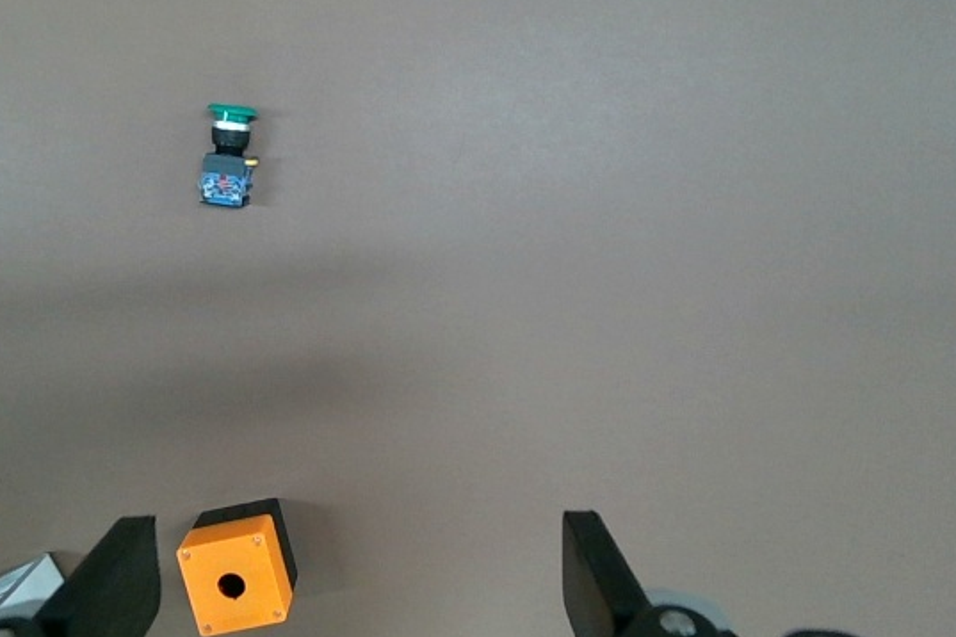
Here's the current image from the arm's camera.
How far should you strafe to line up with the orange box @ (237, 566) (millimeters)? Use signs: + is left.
120
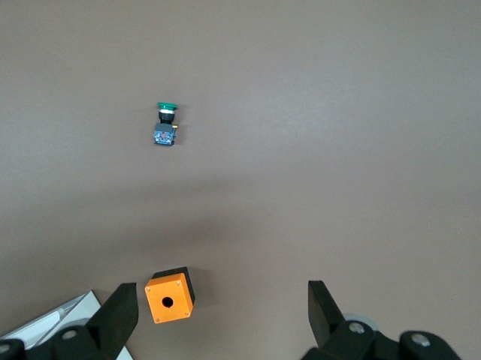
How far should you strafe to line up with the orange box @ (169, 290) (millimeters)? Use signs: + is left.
125
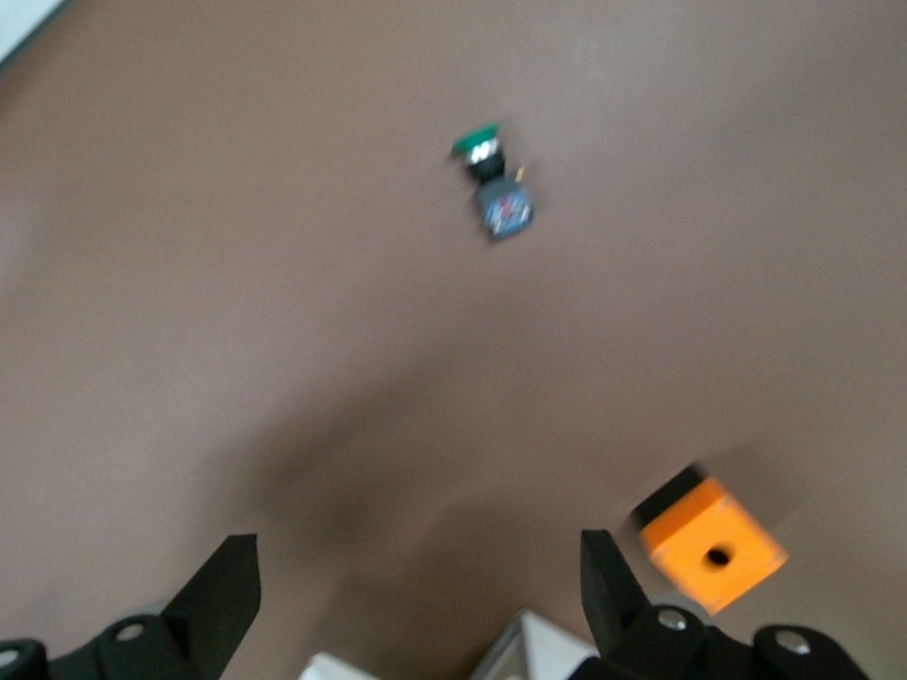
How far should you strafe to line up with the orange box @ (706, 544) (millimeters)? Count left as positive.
-210
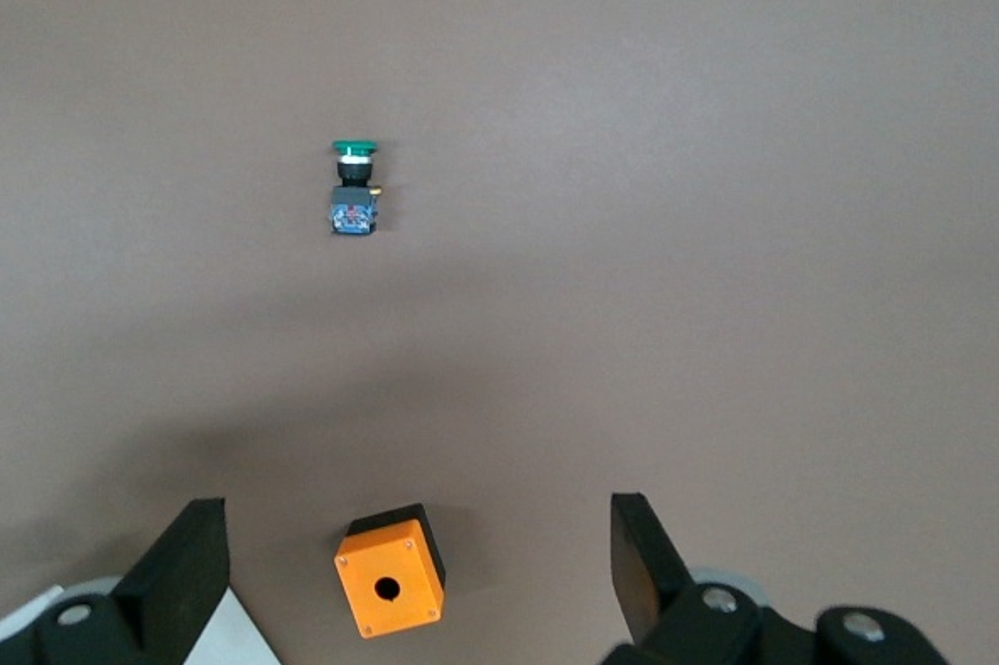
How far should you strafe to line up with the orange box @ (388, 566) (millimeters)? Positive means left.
49
